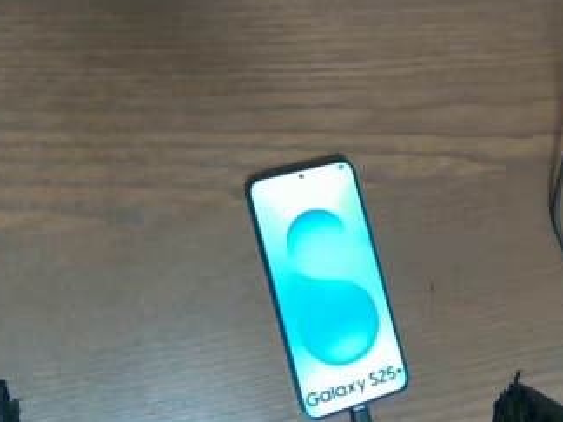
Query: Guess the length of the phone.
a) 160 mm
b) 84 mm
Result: a) 160 mm
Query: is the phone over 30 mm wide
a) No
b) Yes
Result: b) Yes
